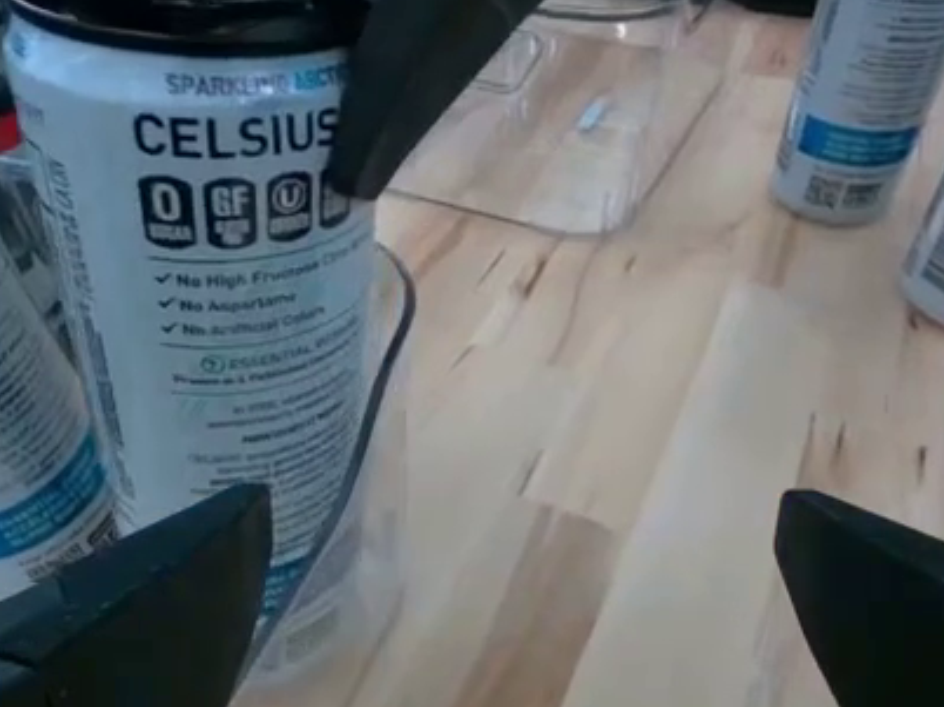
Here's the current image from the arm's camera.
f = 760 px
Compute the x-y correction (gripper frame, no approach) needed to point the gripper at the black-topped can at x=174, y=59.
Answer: It's 4.9 centimeters left and 6.3 centimeters up in the gripper's frame.
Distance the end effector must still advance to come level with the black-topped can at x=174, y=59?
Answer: Roughly 1.5 centimeters ahead of the tips.
